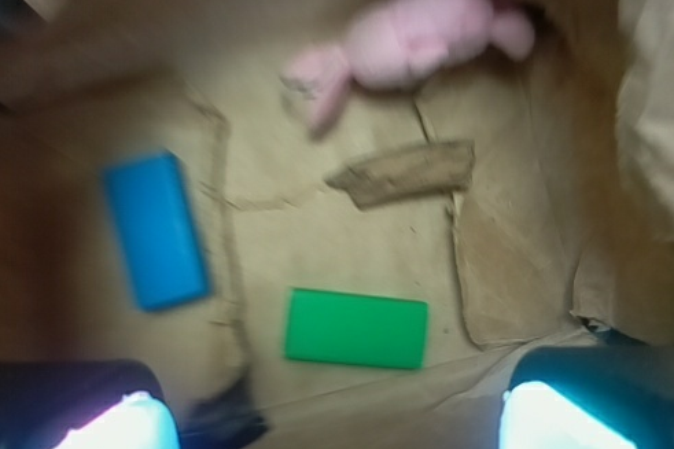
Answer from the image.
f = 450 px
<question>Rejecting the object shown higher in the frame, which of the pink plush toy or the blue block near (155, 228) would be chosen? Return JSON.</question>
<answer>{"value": "the blue block"}</answer>
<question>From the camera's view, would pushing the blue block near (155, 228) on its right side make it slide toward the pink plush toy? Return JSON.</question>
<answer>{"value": "no"}</answer>
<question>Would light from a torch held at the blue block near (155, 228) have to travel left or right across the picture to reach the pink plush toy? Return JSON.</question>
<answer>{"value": "right"}</answer>
